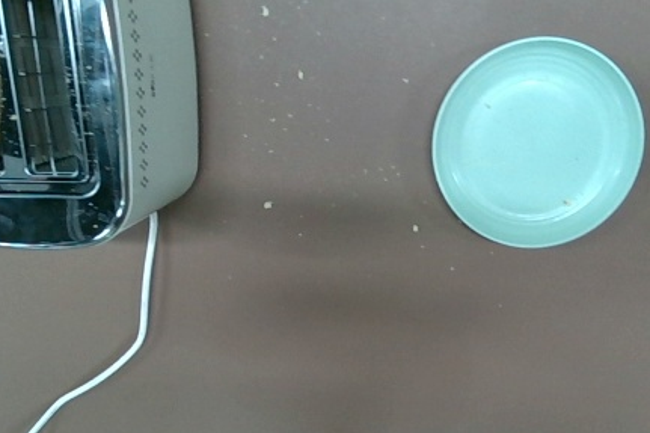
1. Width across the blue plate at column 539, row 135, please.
approx. 197 millimetres
